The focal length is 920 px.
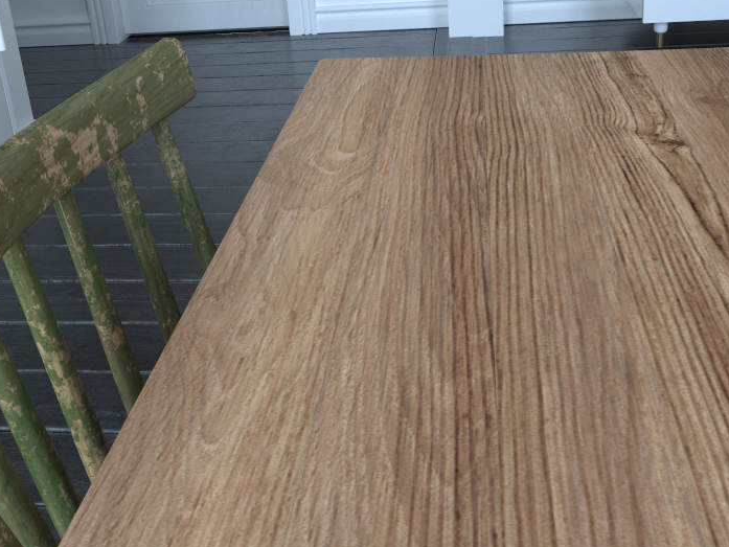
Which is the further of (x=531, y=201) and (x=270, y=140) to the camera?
(x=270, y=140)

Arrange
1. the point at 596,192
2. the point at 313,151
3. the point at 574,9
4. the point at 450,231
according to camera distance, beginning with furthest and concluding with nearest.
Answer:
the point at 574,9, the point at 313,151, the point at 596,192, the point at 450,231

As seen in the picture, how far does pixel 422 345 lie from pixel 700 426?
146mm

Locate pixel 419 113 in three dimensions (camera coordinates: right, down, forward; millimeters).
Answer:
(52, -148, 847)

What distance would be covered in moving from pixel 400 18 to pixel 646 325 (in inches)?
140

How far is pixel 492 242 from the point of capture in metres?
0.62

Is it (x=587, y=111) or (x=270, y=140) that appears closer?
(x=587, y=111)

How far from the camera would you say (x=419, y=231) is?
25.0 inches

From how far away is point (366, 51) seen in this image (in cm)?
365

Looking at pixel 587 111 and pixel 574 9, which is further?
pixel 574 9

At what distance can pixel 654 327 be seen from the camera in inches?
20.5

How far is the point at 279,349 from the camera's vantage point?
52cm

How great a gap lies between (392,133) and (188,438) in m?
0.42

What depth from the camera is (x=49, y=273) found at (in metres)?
2.16

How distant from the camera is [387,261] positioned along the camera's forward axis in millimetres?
602

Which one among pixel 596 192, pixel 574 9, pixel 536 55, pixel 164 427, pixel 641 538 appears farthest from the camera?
pixel 574 9

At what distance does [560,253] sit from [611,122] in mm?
246

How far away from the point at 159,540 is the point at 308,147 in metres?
0.44

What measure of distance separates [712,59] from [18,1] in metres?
3.81

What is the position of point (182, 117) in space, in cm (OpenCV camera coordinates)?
(-62, -53, 309)

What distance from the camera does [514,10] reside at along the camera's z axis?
3.82 meters

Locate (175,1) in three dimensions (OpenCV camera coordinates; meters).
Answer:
(-0.86, -1.22, 4.03)

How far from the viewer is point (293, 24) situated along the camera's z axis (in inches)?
155
